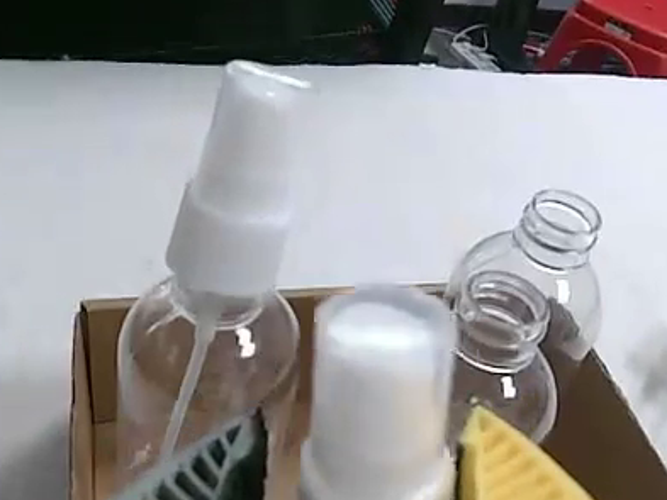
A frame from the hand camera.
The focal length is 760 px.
(1) Which is the closer of the two, the surface at (333, 229) or the surface at (192, 90)?
Solution: the surface at (333, 229)
(2) The surface at (421, 139): more than 90 centimetres from the lens or not?
Solution: no
(3) Estimate the distance between the camera and the surface at (414, 266). (Unit: cm) A rough figure will do. Write numbers in words.
Solution: forty-three centimetres
(4) What's the distance from my viewpoint to the surface at (4, 158), in cm? A rough figure will do. Write numbers in words.
Solution: forty-five centimetres
